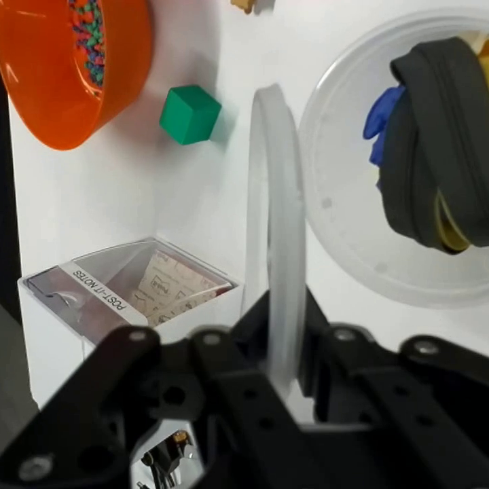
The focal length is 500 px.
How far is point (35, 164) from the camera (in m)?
0.614
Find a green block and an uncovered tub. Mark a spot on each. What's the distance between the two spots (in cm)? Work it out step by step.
Green block: pixel (191, 115), depth ≈ 34.6 cm
Uncovered tub: pixel (344, 204), depth ≈ 23.6 cm
Difference in the image plane ≈ 10.3 cm
Depth difference = 34.6 − 23.6 = 11.0 cm
Straight-line distance = √(difference in the image plane² + depth difference²) = √(10.3² + 11.0²) = 15.1 cm
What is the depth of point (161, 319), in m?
0.349
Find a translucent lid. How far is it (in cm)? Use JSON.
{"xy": [286, 204], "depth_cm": 13.2}
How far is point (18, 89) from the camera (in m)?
0.452
